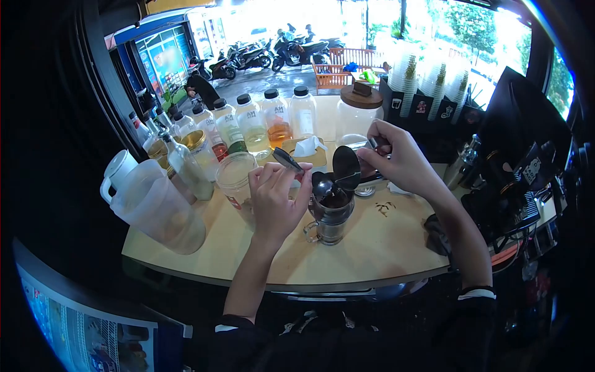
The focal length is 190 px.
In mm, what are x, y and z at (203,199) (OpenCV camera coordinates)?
(-317, 24, 559)

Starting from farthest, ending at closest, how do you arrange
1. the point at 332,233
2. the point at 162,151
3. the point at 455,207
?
the point at 162,151 → the point at 332,233 → the point at 455,207

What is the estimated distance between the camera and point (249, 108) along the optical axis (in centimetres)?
52.4

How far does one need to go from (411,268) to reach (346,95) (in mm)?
482

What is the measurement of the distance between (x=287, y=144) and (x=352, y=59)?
4.743 m

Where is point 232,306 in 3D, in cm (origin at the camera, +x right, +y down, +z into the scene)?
(-12.7, 21.3, 29.0)

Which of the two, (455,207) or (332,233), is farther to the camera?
(332,233)

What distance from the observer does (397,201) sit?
50.0 cm

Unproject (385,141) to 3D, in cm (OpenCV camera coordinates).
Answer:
(11.6, -7.0, 23.9)

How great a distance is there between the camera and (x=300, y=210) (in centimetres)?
26.3

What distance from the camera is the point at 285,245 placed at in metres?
0.457

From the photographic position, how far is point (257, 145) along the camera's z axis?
0.626 meters

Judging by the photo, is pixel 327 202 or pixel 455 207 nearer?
pixel 455 207

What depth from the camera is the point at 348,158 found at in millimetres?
306

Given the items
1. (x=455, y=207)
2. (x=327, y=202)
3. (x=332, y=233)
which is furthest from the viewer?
(x=332, y=233)

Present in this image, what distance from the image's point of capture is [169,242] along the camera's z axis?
17.20 inches

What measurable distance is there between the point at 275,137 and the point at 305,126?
0.371ft

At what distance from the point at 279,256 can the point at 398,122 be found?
51.1 centimetres

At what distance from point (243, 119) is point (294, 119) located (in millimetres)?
168

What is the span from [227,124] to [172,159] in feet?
0.819

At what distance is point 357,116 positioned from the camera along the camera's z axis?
51.4cm

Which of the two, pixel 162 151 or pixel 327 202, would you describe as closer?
pixel 327 202

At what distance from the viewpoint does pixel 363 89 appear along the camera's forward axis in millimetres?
456
